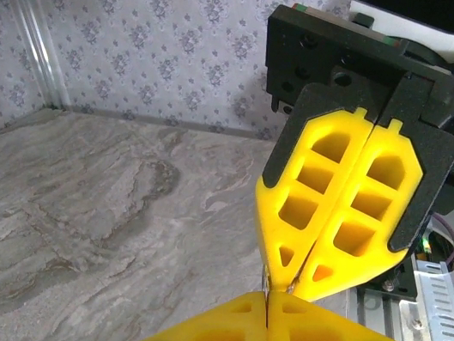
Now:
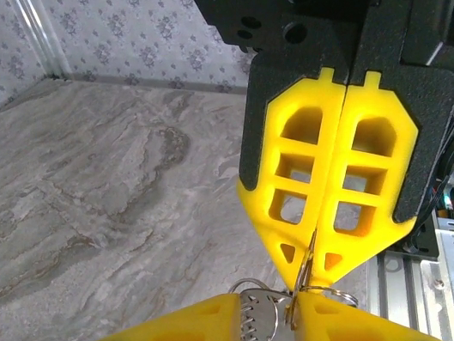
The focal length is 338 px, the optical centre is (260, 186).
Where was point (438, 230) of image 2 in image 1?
[416, 272]
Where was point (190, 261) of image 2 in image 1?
[170, 290]
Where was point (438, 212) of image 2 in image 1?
[417, 255]
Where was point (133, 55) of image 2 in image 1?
[132, 92]
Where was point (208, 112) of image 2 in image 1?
[199, 149]
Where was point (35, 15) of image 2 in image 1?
[43, 50]
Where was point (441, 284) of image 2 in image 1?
[419, 324]
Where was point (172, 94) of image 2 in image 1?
[166, 130]
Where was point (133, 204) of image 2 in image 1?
[118, 231]
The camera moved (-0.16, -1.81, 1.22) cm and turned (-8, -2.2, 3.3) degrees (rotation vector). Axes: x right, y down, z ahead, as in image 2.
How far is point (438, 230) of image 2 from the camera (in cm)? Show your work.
Same point in image 1: (416, 272)
Lens distortion: small
Corrected for the turn = (416, 272) rotated by (8, 2.2, -3.3) degrees = (431, 215)
Shift in y = 215 - 230 = -15 px
Pixels from centre = 215 - 186 = 29 px
Depth = (focal length × move down - pixels from centre × move ahead) / shift = (338 × (-1.81) - 29 × 1.22) / (-15) = (-611.78 - 35.38) / (-15) = -647.16 / (-15) = 43.1 cm
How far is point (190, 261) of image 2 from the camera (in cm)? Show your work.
Same point in image 1: (170, 290)
Lens distortion: small
Corrected for the turn = (170, 290) rotated by (8, 2.2, -3.3) degrees = (191, 244)
Shift in y = 244 - 261 = -17 px
Pixels from centre = 244 - 186 = 58 px
Depth = (focal length × move down - pixels from centre × move ahead) / shift = (338 × (-1.81) - 58 × 1.22) / (-17) = (-611.78 - 70.76) / (-17) = -682.54 / (-17) = 40.1 cm
